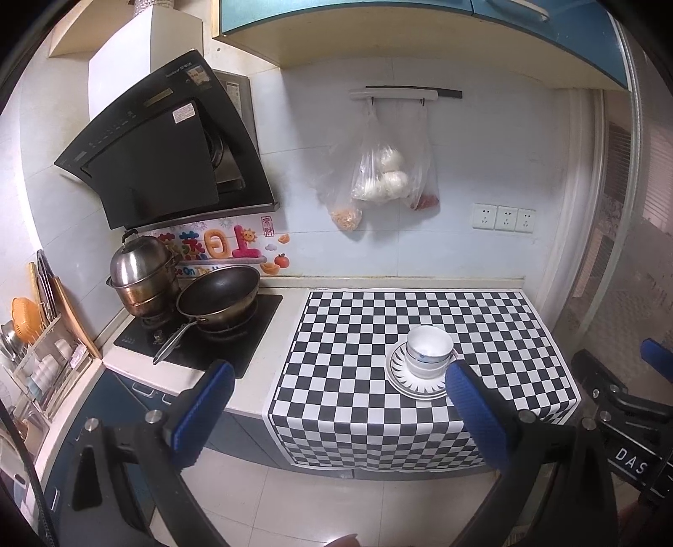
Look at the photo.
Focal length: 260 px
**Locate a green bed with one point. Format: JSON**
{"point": null}

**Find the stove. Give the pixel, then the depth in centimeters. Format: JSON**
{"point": [202, 337], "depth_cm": 88.8}

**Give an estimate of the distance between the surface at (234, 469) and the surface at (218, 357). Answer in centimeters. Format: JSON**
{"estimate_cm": 87.8}

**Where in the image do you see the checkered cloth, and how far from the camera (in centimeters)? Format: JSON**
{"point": [362, 337], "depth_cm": 85.7}

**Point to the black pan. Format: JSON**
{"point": [219, 295]}

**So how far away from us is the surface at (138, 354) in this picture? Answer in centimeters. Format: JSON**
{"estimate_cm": 82.0}

